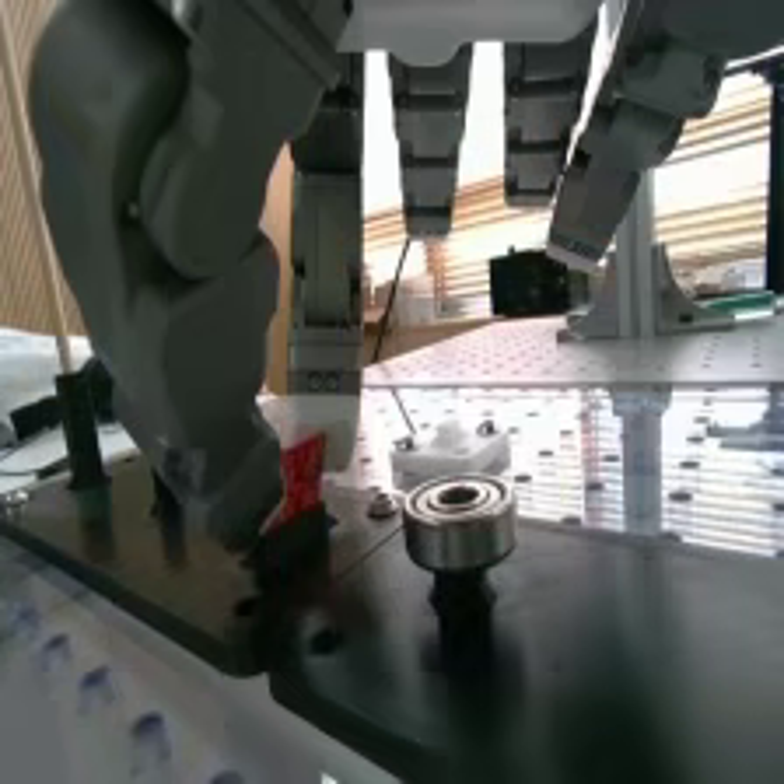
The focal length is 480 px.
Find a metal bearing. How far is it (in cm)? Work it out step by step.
Pixel: (456, 523)
Endpoints: (407, 525), (512, 525)
Span in pixels = 512 - 407 = 105 px
Real span: about 2.1 cm
Distance = focal length * real span / span in pixels = 480 * 2.1 / 105 = 9.6 cm
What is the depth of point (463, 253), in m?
3.009
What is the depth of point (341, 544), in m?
0.134
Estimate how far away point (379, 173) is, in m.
3.512
